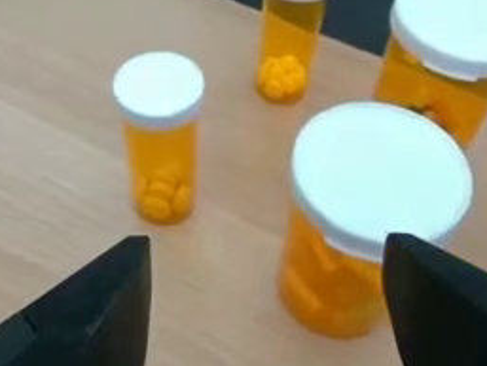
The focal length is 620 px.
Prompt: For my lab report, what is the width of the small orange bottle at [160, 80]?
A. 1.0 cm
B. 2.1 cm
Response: B

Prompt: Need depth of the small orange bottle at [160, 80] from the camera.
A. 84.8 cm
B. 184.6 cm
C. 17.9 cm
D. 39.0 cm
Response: C

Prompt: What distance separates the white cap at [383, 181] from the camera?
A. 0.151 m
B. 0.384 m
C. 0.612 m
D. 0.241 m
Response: A

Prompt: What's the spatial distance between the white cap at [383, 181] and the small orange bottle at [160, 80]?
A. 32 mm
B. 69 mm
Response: B

